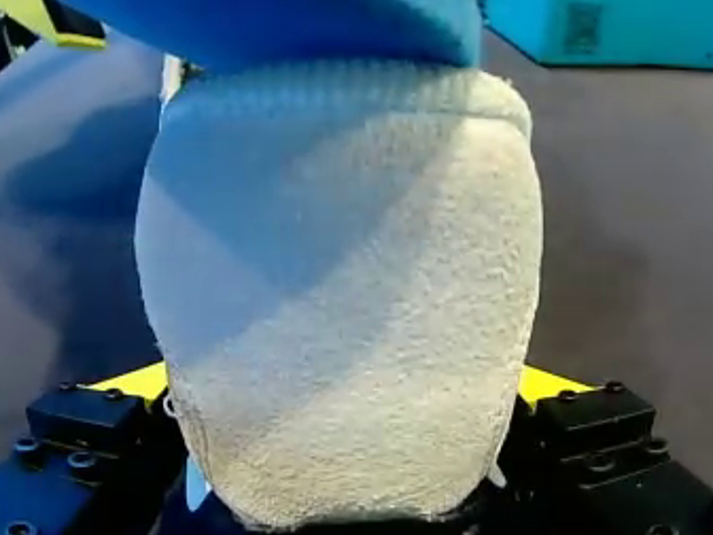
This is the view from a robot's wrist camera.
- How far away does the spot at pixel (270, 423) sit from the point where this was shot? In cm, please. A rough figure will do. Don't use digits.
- Seven centimetres
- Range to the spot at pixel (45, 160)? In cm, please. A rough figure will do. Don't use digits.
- Twenty-six centimetres
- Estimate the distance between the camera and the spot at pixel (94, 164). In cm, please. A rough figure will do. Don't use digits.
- Twenty-five centimetres
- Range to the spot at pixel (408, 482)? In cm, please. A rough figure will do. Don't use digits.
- Eight centimetres
